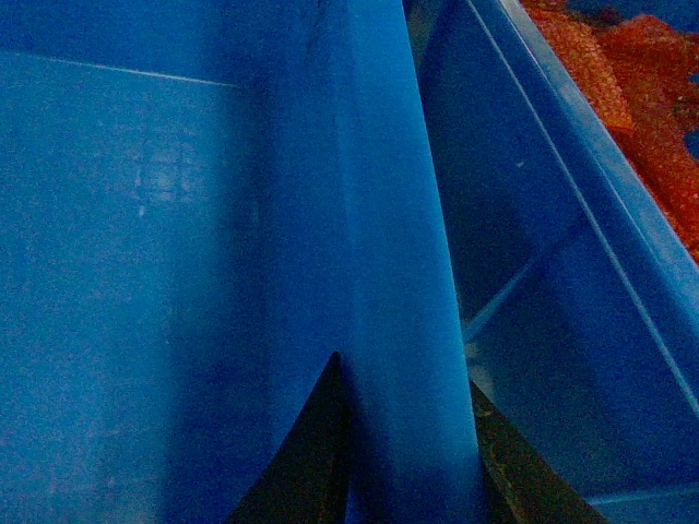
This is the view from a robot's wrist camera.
Between the point at (639, 185) and the point at (189, 46), the one closer to the camera is the point at (639, 185).
Taking depth into account, the point at (189, 46) and the point at (128, 201) are 10.0 centimeters apart.
Comparing how far the point at (244, 177) and the point at (526, 62) are from the camera, the nearer is the point at (526, 62).
The point at (154, 271) lies at roughly 22.3 centimeters from the camera.
From where the picture was taken, the point at (128, 201) is about 23.5 centimeters away.
From the point at (639, 185) to the point at (154, 271) it is 22.3 centimeters.
